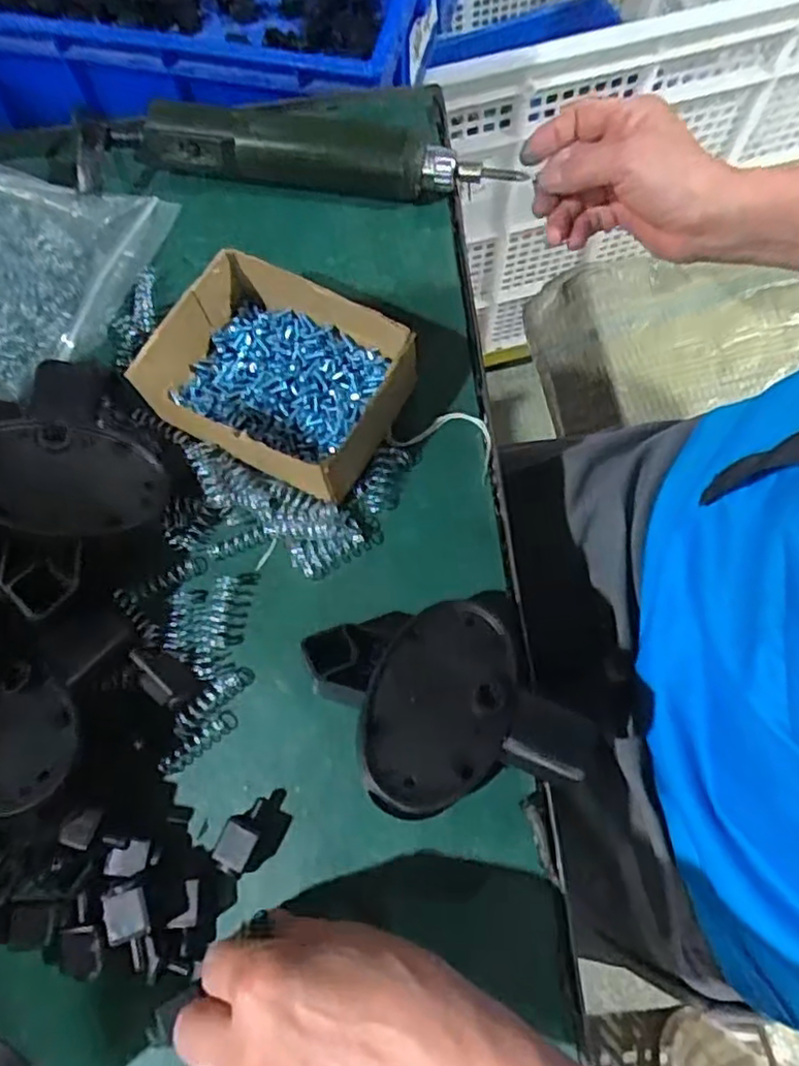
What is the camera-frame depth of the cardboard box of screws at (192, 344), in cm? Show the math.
Opposite edges: (164, 318), (391, 432)
Actual size across the view: about 14.4 cm
Size in the image = sqrt((391 - 164)^2 + (432 - 318)^2) = 254 px
Focal length: about 710 px
Depth = focal length * actual size / size in the image = 710 * 14.4 / 254 = 40.3 cm
